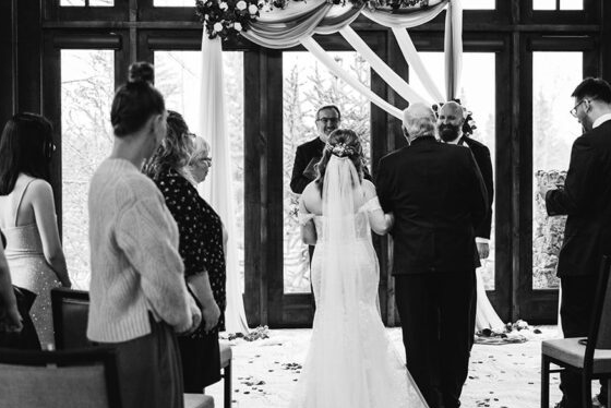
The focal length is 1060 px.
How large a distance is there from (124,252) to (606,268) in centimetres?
264

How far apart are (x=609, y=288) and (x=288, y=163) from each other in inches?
189

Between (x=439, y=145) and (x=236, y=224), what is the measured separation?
3961 millimetres

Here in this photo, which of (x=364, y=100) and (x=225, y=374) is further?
(x=364, y=100)

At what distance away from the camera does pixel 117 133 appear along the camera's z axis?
3.17 metres

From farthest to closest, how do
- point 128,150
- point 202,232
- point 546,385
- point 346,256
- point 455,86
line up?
1. point 455,86
2. point 546,385
3. point 346,256
4. point 202,232
5. point 128,150

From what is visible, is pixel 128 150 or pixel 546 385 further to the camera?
pixel 546 385

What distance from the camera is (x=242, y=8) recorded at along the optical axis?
8719 mm

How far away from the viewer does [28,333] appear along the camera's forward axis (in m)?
4.18

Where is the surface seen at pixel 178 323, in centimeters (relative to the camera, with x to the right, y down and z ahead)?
(-37, 35, 316)

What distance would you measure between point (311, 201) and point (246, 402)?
1931 millimetres

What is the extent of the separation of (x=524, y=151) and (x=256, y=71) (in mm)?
2493

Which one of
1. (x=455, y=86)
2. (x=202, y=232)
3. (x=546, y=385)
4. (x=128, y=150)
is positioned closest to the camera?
(x=128, y=150)

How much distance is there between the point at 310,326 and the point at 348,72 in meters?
2.25

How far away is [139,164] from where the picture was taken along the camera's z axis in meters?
3.21

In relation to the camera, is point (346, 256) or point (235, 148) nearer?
point (346, 256)

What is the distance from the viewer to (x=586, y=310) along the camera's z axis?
18.5 feet

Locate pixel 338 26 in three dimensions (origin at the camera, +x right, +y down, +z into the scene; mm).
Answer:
(282, -1497, 8922)

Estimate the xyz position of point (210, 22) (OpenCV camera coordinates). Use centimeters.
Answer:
(-79, -151, 882)

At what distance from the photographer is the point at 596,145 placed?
217 inches

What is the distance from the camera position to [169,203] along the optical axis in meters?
4.01

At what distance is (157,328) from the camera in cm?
318

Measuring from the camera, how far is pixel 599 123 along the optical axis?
5636mm
